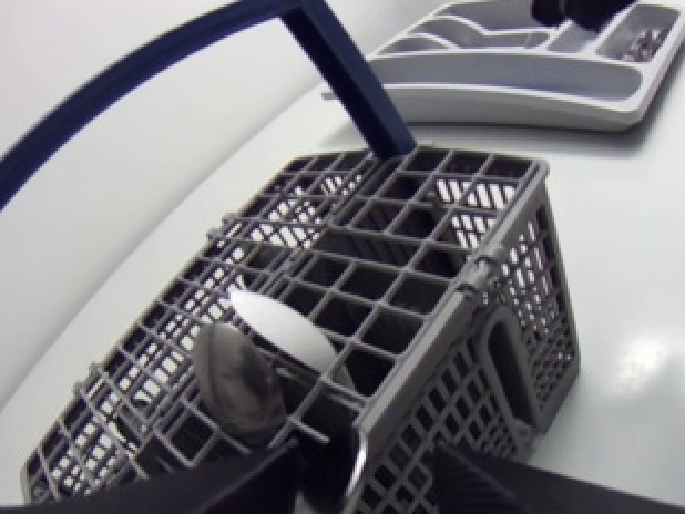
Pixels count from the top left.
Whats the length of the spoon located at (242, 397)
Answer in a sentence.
The overall length of the spoon located at (242, 397) works out to 3.3 centimeters.
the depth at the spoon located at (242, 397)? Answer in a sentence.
The distance from the camera to the spoon located at (242, 397) is 12.9 centimeters.
